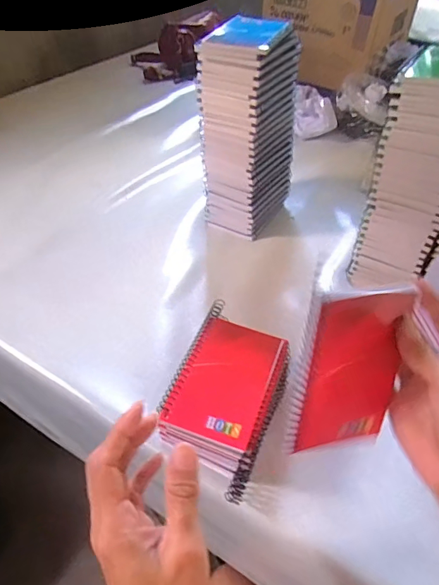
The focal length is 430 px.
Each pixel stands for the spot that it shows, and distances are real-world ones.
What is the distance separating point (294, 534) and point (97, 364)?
27.5 centimetres

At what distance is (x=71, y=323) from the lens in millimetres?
544

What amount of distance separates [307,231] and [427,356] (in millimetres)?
435

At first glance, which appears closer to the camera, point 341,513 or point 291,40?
point 341,513

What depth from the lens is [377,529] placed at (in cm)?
37.4

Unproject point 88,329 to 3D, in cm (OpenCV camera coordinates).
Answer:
(-16.5, 4.7, 53.8)

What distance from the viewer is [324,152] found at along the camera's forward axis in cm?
85.8

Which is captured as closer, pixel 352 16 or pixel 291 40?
pixel 291 40

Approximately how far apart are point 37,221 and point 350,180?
529mm

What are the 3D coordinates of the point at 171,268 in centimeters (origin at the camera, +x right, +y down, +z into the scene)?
(-7.0, -3.5, 62.7)

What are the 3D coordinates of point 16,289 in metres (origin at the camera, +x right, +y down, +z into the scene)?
(-0.279, -0.005, 0.585)

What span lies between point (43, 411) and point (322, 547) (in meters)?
0.376

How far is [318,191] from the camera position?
2.469ft

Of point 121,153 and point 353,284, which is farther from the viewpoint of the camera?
point 121,153

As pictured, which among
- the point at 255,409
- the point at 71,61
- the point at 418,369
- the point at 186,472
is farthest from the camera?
the point at 71,61

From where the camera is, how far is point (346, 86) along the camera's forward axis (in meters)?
0.887

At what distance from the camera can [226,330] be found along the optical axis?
443mm

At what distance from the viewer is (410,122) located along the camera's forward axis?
447mm

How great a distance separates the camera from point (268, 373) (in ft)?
1.326

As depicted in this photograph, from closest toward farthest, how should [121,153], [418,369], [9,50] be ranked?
[418,369]
[121,153]
[9,50]

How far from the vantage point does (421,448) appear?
0.282m

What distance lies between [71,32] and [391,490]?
4.305ft

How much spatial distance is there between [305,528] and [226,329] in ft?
0.639
